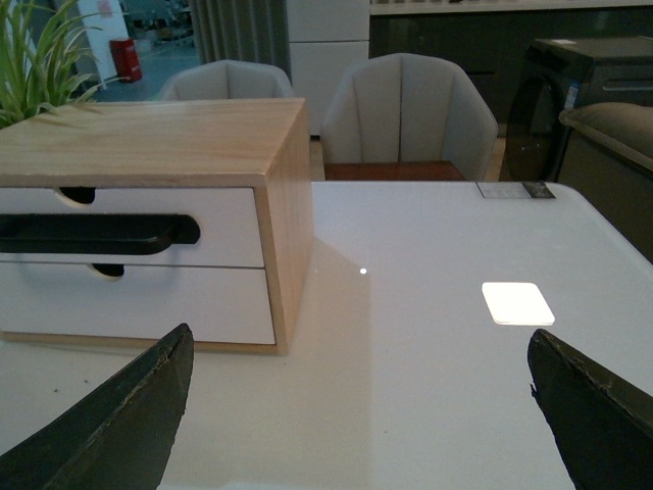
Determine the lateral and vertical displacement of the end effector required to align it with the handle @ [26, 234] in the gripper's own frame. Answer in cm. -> 27.3 to the left; 9.5 down
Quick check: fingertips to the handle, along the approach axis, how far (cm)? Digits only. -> 23.5
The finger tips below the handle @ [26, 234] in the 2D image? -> yes
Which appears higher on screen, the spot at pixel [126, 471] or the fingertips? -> the fingertips
